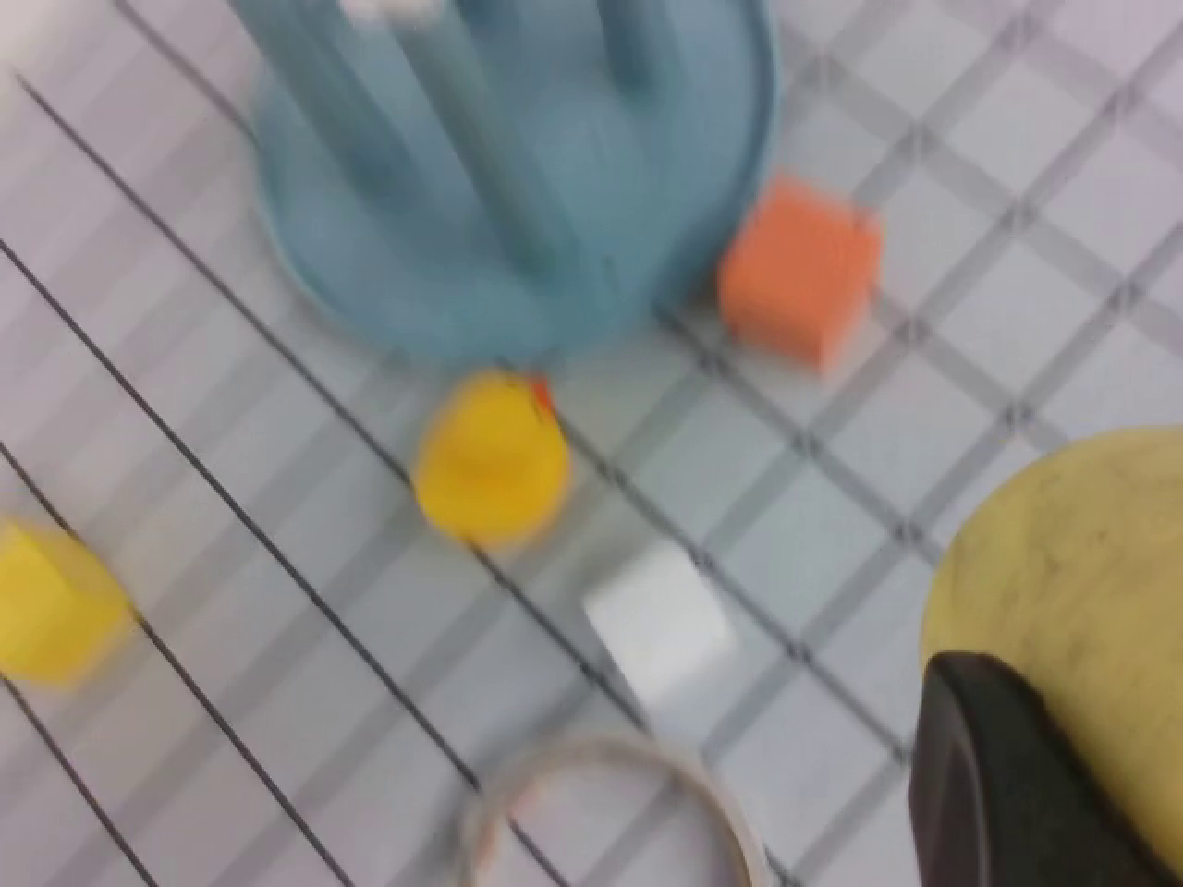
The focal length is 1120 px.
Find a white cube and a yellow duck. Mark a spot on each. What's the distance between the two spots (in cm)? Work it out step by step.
White cube: at (660, 621), depth: about 32.4 cm
Yellow duck: at (490, 462), depth: about 34.8 cm
Difference across the image: about 6.9 cm
Depth difference = 34.8 - 32.4 = 2.4 cm
Straight-line distance = sqrt(difference across the image^2 + depth difference^2) = sqrt(6.9^2 + 2.4^2) = 7.3 cm
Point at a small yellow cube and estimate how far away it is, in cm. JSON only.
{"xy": [58, 599], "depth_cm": 35.5}
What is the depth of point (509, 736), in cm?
35.0
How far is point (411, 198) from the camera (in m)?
0.408
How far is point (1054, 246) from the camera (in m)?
0.362
